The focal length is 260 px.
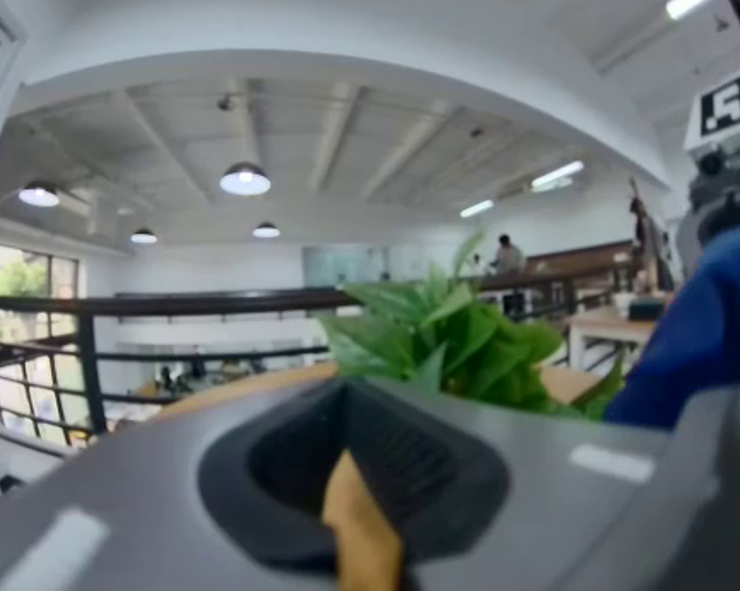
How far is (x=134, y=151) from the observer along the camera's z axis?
2.803 m

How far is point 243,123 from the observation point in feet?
9.545

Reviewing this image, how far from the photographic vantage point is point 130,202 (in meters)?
3.717

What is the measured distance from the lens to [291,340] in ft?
22.017

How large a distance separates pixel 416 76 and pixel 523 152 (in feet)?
15.174

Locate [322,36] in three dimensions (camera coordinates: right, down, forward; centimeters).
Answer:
(-21.9, -133.9, 91.2)

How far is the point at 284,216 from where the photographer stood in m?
6.093

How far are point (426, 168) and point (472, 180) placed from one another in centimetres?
142.9

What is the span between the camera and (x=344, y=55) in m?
0.956

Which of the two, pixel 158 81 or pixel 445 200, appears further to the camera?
pixel 445 200

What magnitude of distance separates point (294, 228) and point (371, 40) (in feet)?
18.238

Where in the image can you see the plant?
(450, 335)

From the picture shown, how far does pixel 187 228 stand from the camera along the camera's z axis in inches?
208.41

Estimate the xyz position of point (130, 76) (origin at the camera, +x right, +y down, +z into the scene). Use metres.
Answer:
(-1.253, -1.112, 0.694)

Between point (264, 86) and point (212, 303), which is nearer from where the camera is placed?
point (212, 303)

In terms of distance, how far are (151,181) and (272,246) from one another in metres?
3.204

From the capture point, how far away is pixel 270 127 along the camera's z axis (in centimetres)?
346.2

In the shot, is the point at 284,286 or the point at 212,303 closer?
the point at 212,303
